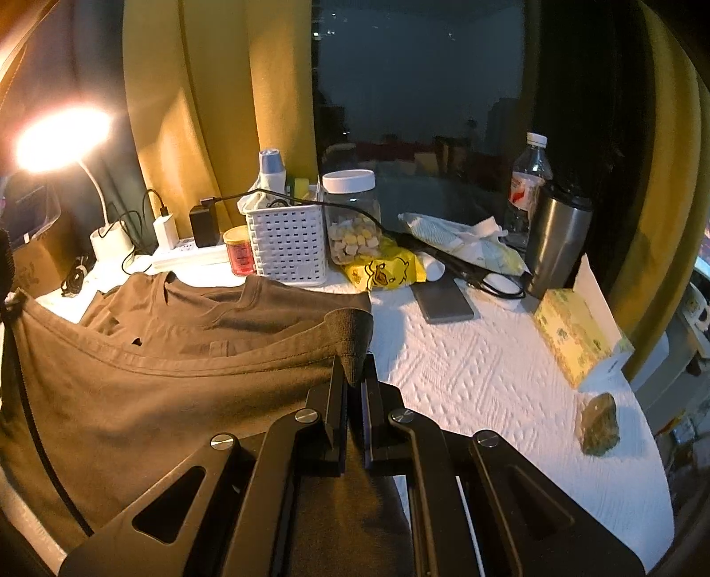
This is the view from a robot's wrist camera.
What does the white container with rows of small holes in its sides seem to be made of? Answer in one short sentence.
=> It seems to be made of plastic.
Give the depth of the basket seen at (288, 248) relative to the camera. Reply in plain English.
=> About 13.3 in from the camera.
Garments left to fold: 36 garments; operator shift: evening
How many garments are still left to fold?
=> 36 garments
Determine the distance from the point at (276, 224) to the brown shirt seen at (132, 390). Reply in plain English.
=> Best guess: 10.0 in.
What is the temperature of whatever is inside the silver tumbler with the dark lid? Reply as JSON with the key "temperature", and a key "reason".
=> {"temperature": null, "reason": "A photo can't show how hot or cold the contents are."}
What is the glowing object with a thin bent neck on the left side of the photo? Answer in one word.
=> Lamp
